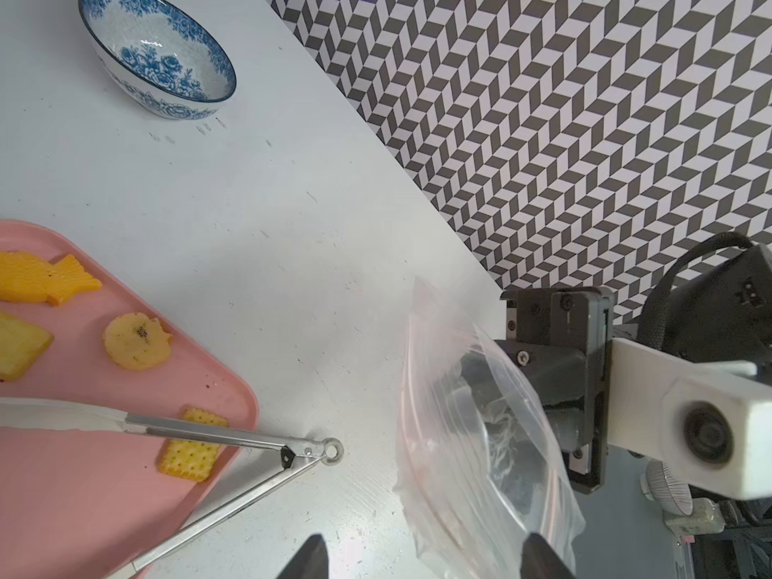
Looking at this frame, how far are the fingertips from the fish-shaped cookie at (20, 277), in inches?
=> Roughly 12.5 in.
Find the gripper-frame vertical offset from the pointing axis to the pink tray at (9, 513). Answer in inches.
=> 3.6 in down.
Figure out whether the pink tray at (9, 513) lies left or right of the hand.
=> Left.
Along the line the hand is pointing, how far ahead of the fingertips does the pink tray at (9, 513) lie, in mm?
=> Roughly 84 mm.
